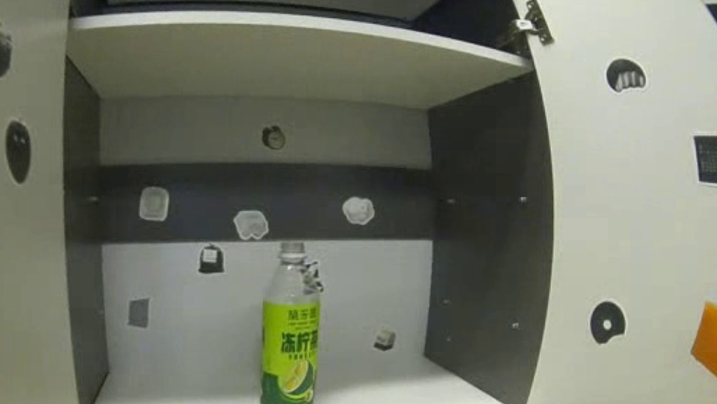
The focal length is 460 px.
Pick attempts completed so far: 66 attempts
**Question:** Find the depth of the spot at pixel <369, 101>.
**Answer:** 66.7 cm

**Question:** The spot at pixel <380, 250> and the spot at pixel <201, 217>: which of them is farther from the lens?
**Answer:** The spot at pixel <380, 250>

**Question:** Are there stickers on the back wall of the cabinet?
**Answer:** Yes, there are several stickers on the back wall.

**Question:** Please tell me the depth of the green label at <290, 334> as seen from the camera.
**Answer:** 41.6 cm

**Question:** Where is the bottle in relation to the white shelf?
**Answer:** Under the white shelf

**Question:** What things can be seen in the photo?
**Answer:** A bottle, an open cabinet with a shelf, various stickers and an orange object at the right edge are in view.

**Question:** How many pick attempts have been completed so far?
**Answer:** 66 attempts have been completed so far.

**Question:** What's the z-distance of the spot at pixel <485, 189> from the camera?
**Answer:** 57.7 cm

